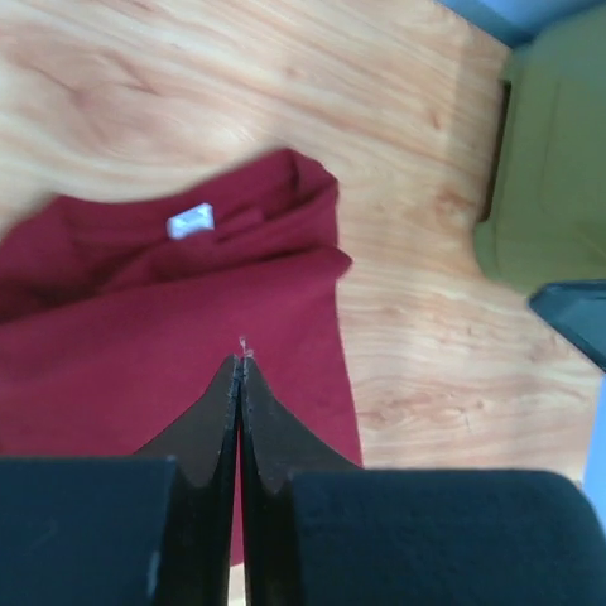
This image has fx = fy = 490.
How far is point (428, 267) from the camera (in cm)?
42.4
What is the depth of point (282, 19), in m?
0.318
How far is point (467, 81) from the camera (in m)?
0.419
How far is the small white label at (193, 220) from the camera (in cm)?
29.6
